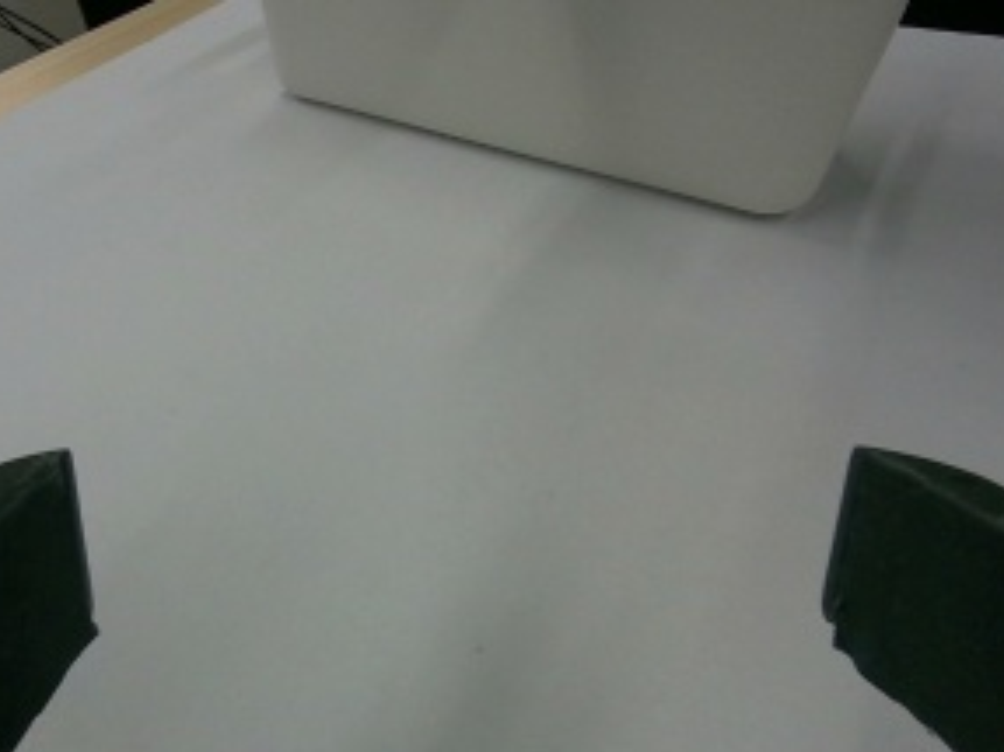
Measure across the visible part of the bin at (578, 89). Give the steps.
Physical span ≈ 23.3 cm
Opposite edges: (334, 108), (855, 108)
Apparent span = 855 - 334 = 521 px
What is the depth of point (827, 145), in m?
0.280
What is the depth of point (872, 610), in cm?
8.4
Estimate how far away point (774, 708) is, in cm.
17.7
